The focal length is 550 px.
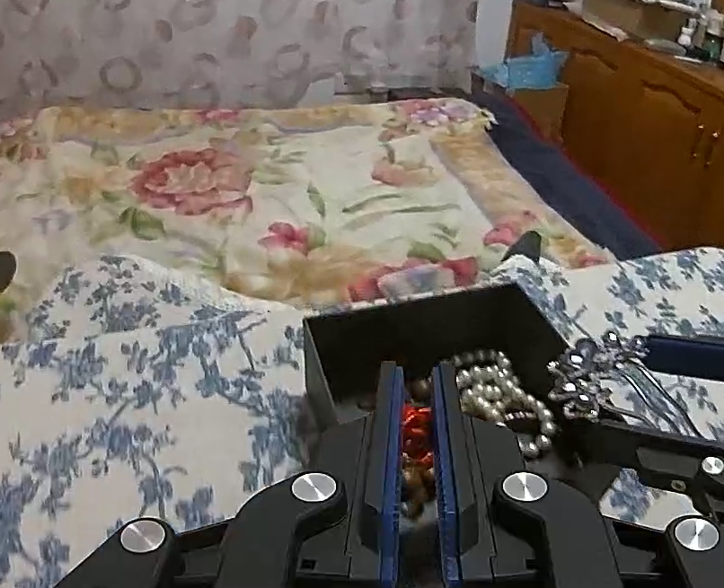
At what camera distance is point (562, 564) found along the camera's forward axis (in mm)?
61

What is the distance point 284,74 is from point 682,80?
1.436 meters

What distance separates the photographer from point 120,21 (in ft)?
5.482

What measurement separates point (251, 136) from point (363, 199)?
0.374 m

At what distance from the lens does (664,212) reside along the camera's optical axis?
1519mm

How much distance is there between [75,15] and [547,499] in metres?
2.112

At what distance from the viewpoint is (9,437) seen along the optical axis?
0.268 meters

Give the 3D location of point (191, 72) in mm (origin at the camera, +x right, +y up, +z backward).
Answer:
(-654, 811, -1884)

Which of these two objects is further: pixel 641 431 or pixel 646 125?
pixel 646 125

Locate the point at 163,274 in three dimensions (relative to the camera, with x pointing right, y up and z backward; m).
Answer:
(-0.294, 0.025, -0.784)

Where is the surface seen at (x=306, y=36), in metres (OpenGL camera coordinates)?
(-0.227, 0.968, -1.930)

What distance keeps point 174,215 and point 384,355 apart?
760 millimetres

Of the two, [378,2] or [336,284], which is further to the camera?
[378,2]

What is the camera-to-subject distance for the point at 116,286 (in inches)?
26.93

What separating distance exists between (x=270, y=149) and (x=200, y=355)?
947 mm

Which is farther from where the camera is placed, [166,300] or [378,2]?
[378,2]

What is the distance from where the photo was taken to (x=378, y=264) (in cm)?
87.2

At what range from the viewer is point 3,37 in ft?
5.058

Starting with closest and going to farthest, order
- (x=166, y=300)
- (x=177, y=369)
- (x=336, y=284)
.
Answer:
(x=177, y=369), (x=166, y=300), (x=336, y=284)

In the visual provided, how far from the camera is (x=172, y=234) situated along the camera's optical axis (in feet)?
2.993

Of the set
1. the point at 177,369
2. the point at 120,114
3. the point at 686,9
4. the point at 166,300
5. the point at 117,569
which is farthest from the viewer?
the point at 686,9

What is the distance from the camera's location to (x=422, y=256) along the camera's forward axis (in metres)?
0.911

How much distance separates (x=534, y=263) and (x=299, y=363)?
503 mm
